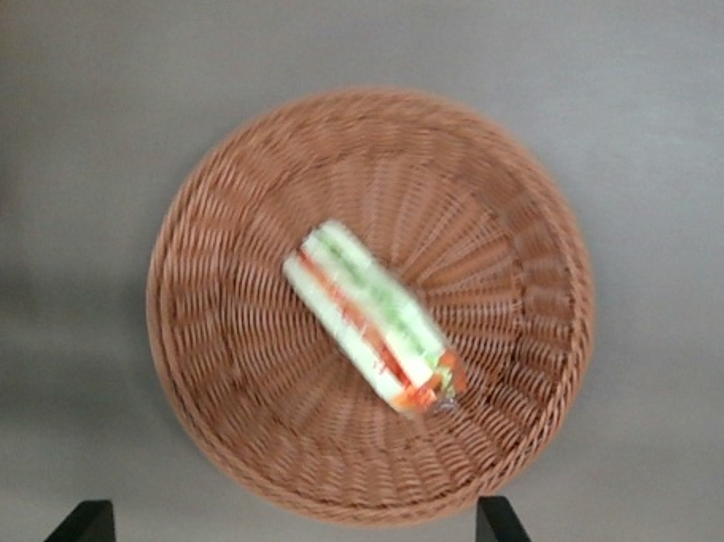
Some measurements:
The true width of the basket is 29 centimetres.
